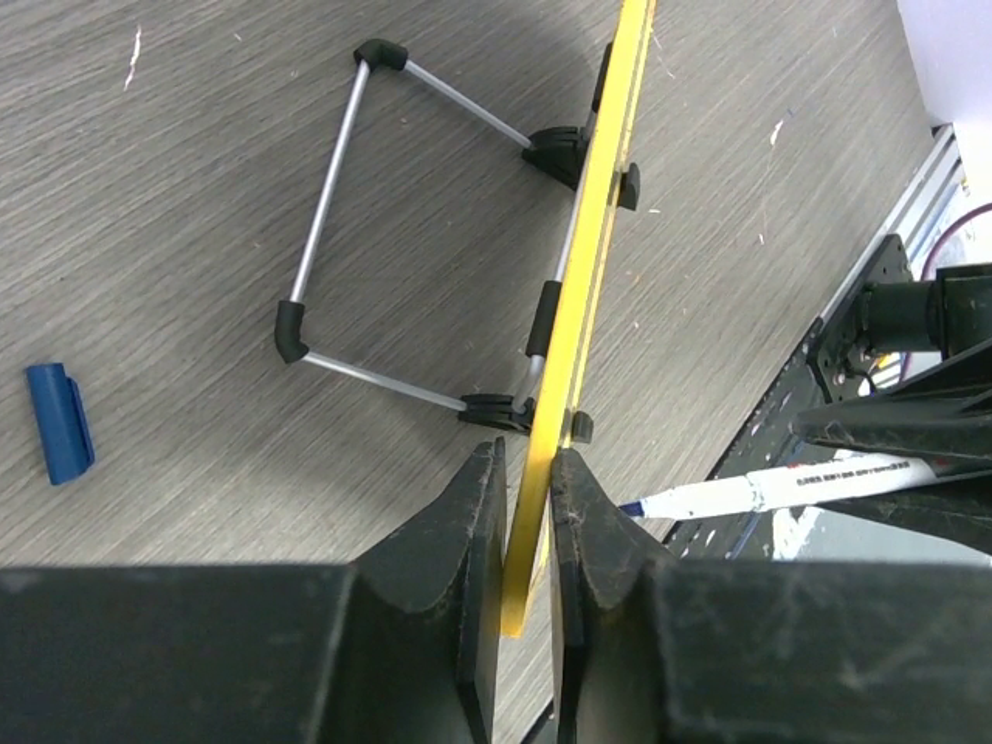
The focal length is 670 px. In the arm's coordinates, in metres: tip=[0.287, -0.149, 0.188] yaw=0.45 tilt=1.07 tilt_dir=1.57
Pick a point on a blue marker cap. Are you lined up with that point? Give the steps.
Blue marker cap: pixel (56, 396)
Going straight down, the gripper lands at: (275, 429)
Gap right in the image: about -0.078 m
Gap up in the image: about 0.015 m
Image right, in the arm's axes = (cos(yaw), sin(yaw)) = (cos(0.45), sin(0.45)) = (0.900, 0.435)
Image up, in the arm's axes = (-sin(yaw), cos(yaw)) = (-0.435, 0.900)
Move = gap right * image right + gap up * image up = -0.078 * (0.900, 0.435) + 0.015 * (-0.435, 0.900) = (-0.077, -0.020) m
Goal = tip + move = (0.287, -0.149) + (-0.077, -0.020) = (0.210, -0.169) m
Distance to move = sqrt((-0.077)^2 + (-0.020)^2) = 0.080 m
Lined up (within 0.02 m)? 0.080 >= 0.02, so no
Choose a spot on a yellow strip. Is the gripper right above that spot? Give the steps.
Yellow strip: pixel (608, 151)
Going straight down, the gripper lands at: (275, 429)
Gap right in the image: about 0.013 m
Gap up in the image: about 0.068 m
Image right, in the arm's axes = (cos(yaw), sin(yaw)) = (cos(0.45), sin(0.45)) = (0.900, 0.435)
Image up, in the arm's axes = (-sin(yaw), cos(yaw)) = (-0.435, 0.900)
Move = gap right * image right + gap up * image up = 0.013 * (0.900, 0.435) + 0.068 * (-0.435, 0.900) = (-0.018, 0.067) m
Goal = tip + move = (0.287, -0.149) + (-0.018, 0.067) = (0.269, -0.082) m
Distance to move = sqrt((-0.018)^2 + 0.067^2) = 0.069 m
Lined up (within 0.02 m)? 0.069 >= 0.02, so no
